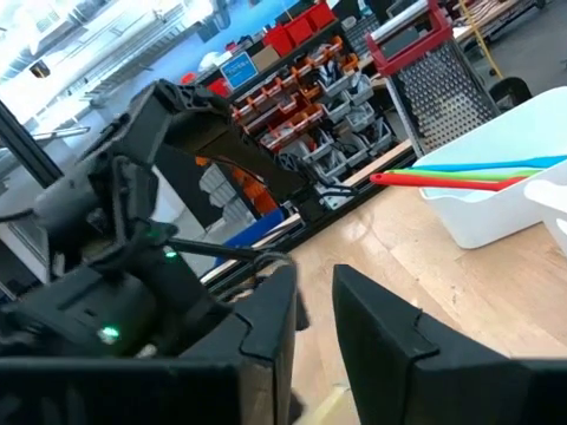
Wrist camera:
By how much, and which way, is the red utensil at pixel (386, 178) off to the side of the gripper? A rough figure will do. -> right by 12 centimeters
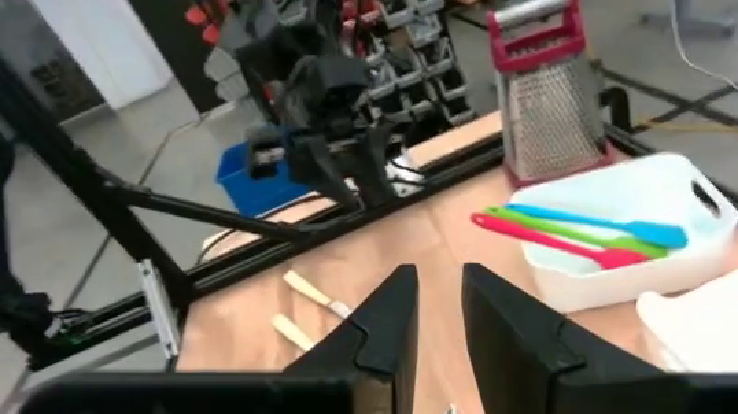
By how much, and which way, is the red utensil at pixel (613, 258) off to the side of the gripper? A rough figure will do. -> right by 22 centimeters
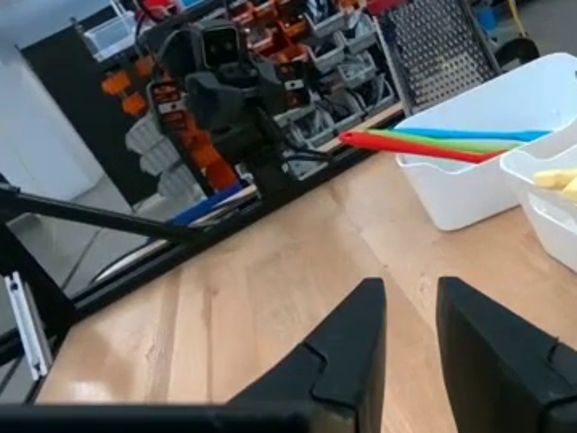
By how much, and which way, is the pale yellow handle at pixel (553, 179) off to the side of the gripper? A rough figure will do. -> right by 11 centimeters
